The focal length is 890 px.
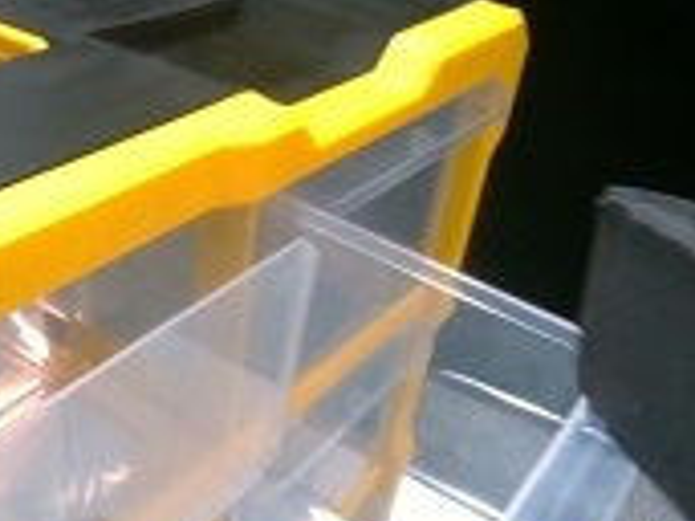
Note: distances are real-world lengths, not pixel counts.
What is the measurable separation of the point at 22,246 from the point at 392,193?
133mm

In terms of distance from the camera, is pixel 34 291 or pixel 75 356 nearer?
pixel 34 291

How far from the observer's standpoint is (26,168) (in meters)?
0.16

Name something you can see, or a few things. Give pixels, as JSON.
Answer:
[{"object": "clear drawer", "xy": [343, 506]}]

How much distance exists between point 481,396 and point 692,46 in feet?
3.35

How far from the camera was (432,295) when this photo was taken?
7.58 inches

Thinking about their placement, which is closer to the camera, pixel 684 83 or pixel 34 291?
pixel 34 291

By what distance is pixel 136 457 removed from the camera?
170 mm

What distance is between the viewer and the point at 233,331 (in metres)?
0.18

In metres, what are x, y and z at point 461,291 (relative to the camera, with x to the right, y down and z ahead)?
(0.023, 0.007, 0.188)

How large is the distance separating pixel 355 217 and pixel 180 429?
0.283ft

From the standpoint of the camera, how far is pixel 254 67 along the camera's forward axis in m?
0.24

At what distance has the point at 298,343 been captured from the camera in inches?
8.35

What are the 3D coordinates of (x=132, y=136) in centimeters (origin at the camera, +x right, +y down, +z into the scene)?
(-4.4, -2.5, 17.7)

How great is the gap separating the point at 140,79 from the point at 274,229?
0.05 meters

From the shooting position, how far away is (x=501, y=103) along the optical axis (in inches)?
11.71

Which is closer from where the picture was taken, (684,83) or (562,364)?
(562,364)

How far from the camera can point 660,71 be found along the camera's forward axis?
44.58 inches
